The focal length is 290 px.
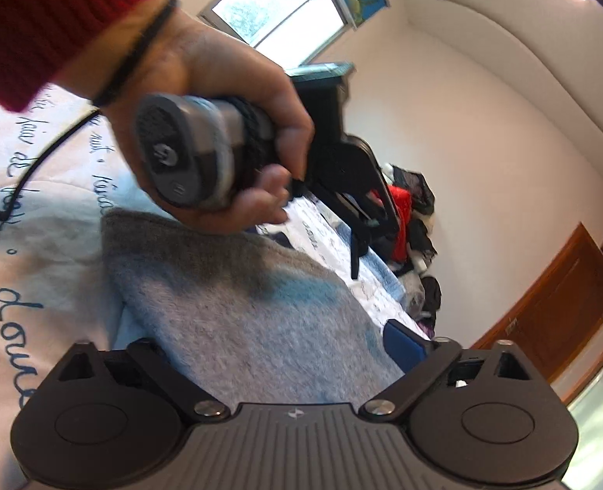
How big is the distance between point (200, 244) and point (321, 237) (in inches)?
15.34

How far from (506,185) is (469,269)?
0.83 m

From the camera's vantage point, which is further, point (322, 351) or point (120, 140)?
point (322, 351)

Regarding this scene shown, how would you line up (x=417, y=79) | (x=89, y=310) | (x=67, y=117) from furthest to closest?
(x=417, y=79) → (x=67, y=117) → (x=89, y=310)

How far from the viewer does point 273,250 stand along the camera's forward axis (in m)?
0.24

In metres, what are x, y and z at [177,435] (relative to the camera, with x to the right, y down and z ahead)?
(-0.024, 0.037, 0.043)

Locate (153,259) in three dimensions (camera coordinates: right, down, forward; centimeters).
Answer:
(-7.4, 0.7, 13.3)

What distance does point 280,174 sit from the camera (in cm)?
13.6

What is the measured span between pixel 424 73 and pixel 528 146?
1244 millimetres

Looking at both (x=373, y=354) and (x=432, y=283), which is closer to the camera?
(x=373, y=354)

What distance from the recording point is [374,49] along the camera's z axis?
2523mm

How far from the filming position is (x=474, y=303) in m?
2.10

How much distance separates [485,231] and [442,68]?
5.534 feet

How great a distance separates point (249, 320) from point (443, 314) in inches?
95.79

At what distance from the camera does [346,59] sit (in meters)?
2.48

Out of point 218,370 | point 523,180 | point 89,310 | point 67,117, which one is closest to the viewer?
point 89,310

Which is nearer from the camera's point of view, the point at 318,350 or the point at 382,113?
the point at 318,350

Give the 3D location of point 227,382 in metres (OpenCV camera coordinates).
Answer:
(-0.035, 0.064, 0.123)

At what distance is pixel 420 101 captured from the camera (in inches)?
93.61

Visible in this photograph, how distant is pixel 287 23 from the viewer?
1839mm

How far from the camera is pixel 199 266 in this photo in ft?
0.52

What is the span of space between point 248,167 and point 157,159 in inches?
1.76

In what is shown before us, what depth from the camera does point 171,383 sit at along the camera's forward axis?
63 millimetres
